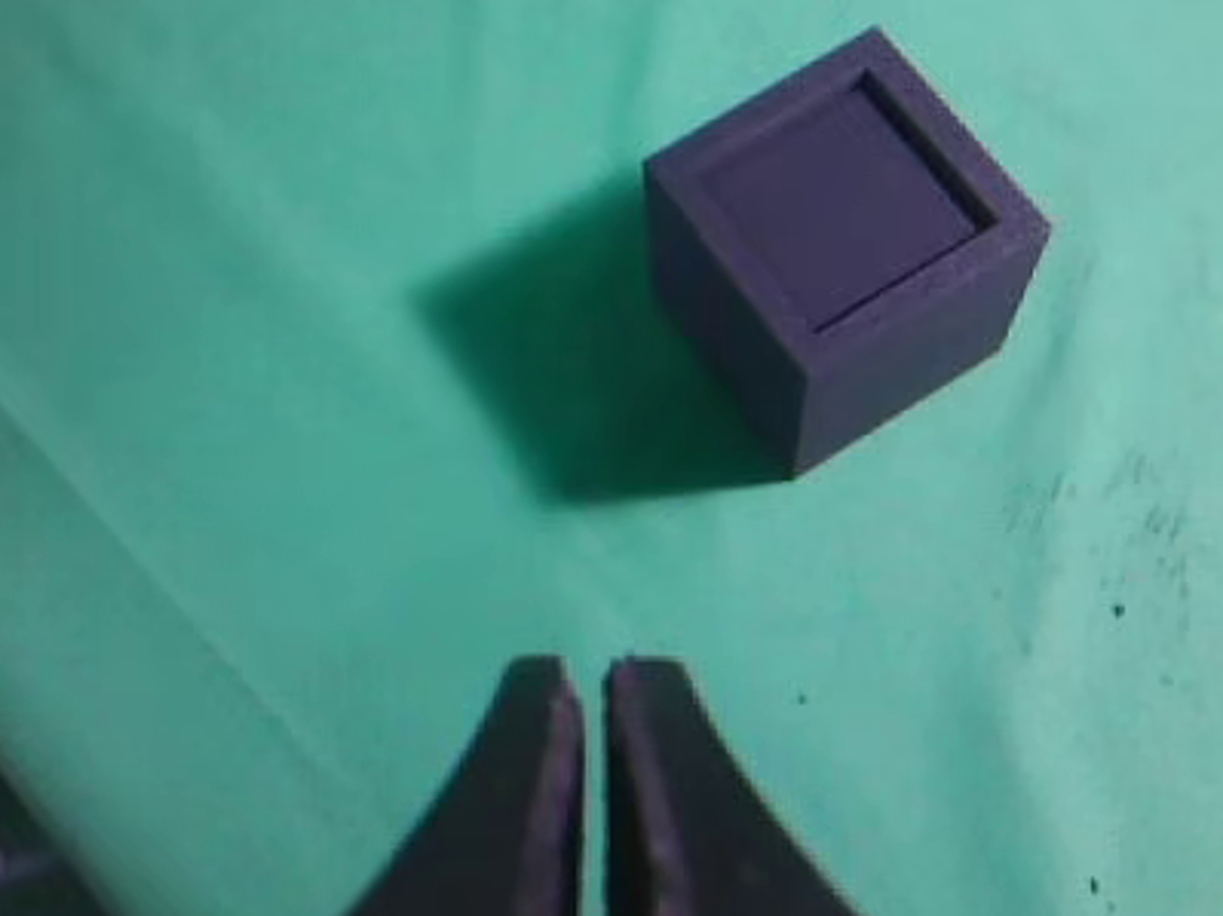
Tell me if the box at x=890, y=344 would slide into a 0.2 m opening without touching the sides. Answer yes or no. yes
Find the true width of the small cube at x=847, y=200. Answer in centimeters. About 10.6 cm.
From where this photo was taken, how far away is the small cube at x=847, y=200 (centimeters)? It's 42.5 cm away.
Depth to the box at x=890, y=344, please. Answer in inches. About 16.4 in from the camera.
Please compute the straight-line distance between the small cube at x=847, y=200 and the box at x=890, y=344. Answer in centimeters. About 4.3 cm.
